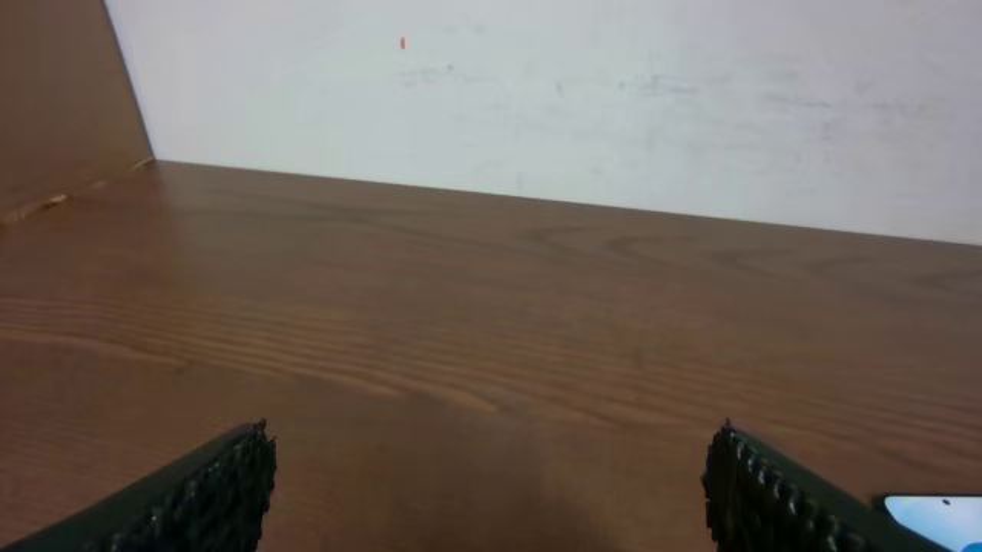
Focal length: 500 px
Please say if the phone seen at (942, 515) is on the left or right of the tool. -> right
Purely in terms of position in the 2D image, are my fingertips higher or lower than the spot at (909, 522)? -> higher
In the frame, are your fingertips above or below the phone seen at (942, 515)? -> above
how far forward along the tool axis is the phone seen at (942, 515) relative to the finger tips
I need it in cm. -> 11.0cm
